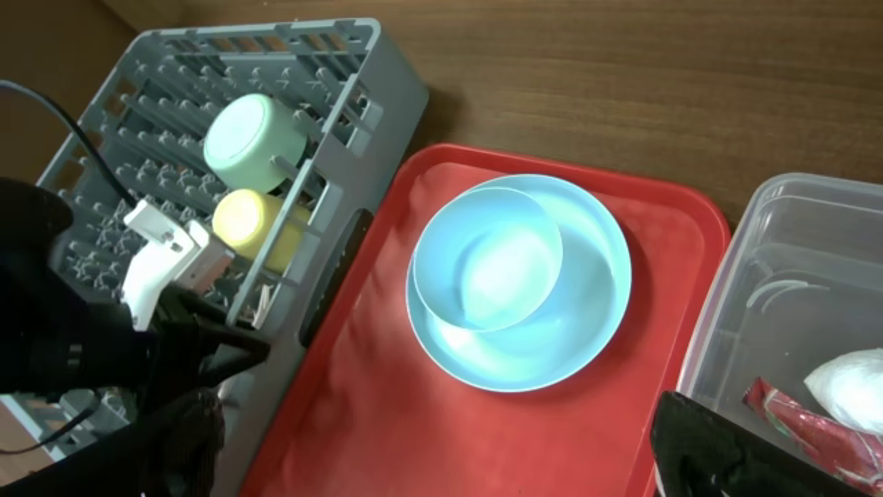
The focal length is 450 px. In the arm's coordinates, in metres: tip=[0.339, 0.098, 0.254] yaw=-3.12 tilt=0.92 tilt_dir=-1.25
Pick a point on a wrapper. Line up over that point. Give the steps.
Wrapper: pixel (792, 413)
Going straight down, the gripper lands at: (573, 440)
Offset right in the image ≈ 0.129 m
Offset up in the image ≈ 0.013 m
Image right, in the arm's axes = (cos(yaw), sin(yaw)) = (cos(-3.12), sin(-3.12)) = (-1.000, -0.022)
Image up, in the arm's axes = (-sin(yaw), cos(yaw)) = (0.022, -1.000)
Move = offset right * image right + offset up * image up = 0.129 * (-1.000, -0.022) + 0.013 * (0.022, -1.000) = (-0.129, -0.016) m
Target = tip + move = (0.339, 0.098) + (-0.129, -0.016) = (0.210, 0.082) m
Length of the move = sqrt((-0.129)^2 + (-0.016)^2) = 0.130 m
Already lined up (within 0.02 m)? 0.130 >= 0.02, so no
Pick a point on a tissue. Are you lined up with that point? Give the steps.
Tissue: pixel (849, 380)
Going straight down, the gripper lands at: (573, 440)
Offset right in the image ≈ 0.156 m
Offset up in the image ≈ 0.029 m
Image right, in the arm's axes = (cos(yaw), sin(yaw)) = (cos(-3.12), sin(-3.12)) = (-1.000, -0.022)
Image up, in the arm's axes = (-sin(yaw), cos(yaw)) = (0.022, -1.000)
Move = offset right * image right + offset up * image up = 0.156 * (-1.000, -0.022) + 0.029 * (0.022, -1.000) = (-0.155, -0.032) m
Target = tip + move = (0.339, 0.098) + (-0.155, -0.032) = (0.184, 0.066) m
Length of the move = sqrt((-0.155)^2 + (-0.032)^2) = 0.158 m
Lined up (within 0.02 m)? 0.158 >= 0.02, so no
